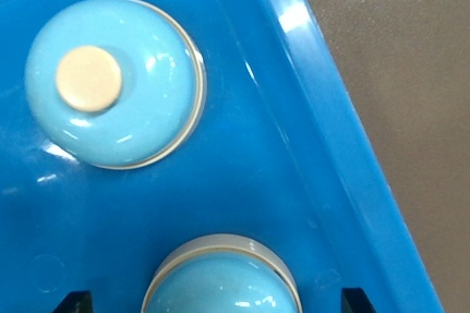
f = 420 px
Pointing the fingers straight at the tray @ <329, 120> calls for a shift of two inches to the right and three inches up.
The distance from the camera to the tray @ <329, 120> is six inches.
